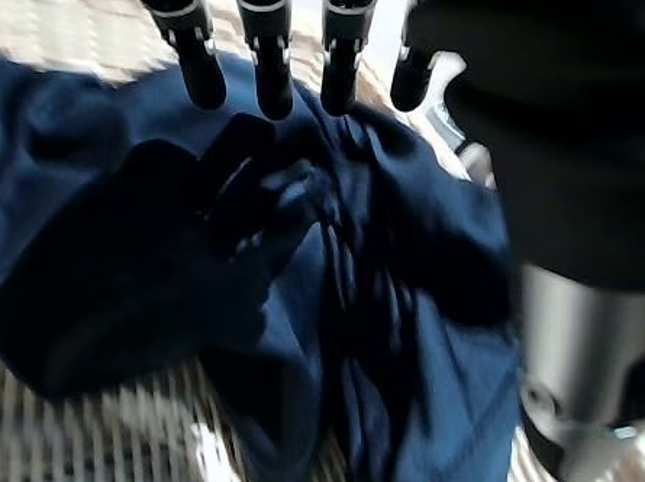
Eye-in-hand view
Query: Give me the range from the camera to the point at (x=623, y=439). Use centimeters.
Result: approx. 9.2 cm
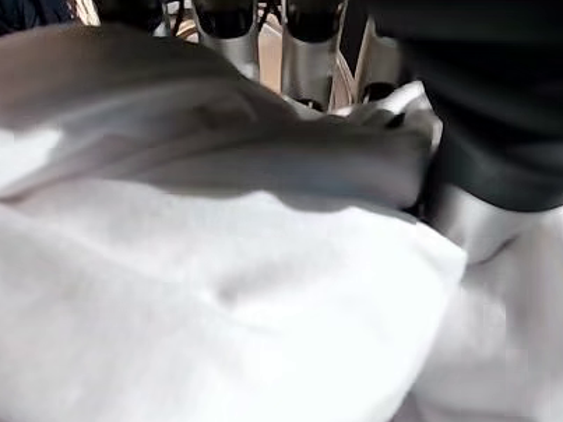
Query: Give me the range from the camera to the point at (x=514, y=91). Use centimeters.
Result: approx. 7.5 cm
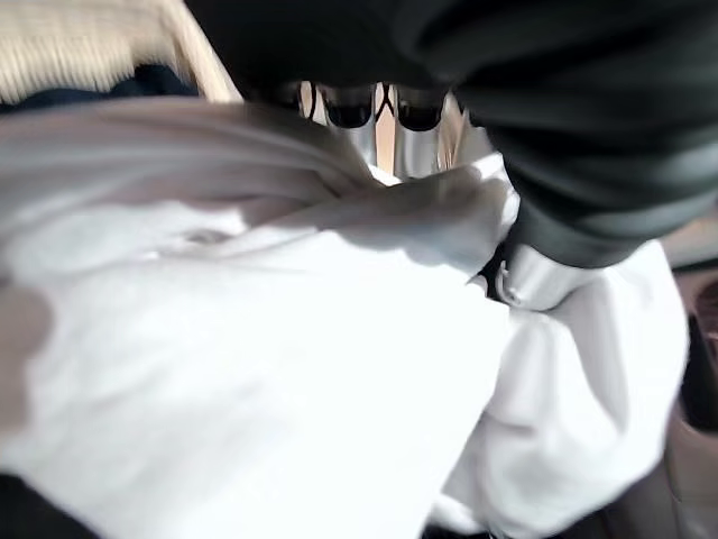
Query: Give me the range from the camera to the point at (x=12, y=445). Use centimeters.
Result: approx. 9.4 cm
